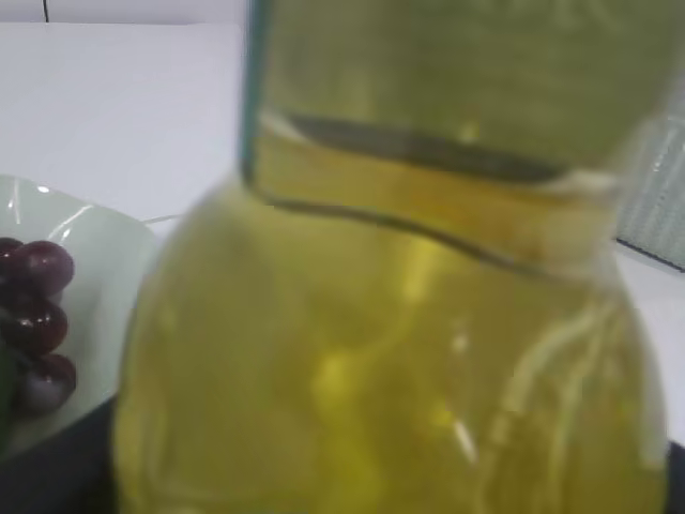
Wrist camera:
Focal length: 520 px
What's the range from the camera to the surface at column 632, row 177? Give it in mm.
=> 354 millimetres
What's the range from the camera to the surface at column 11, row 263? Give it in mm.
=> 170 millimetres
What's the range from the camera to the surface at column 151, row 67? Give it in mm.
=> 581 millimetres
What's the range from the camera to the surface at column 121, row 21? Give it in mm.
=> 745 millimetres
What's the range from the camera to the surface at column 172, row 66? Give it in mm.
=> 598 millimetres
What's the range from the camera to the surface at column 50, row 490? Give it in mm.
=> 66 millimetres
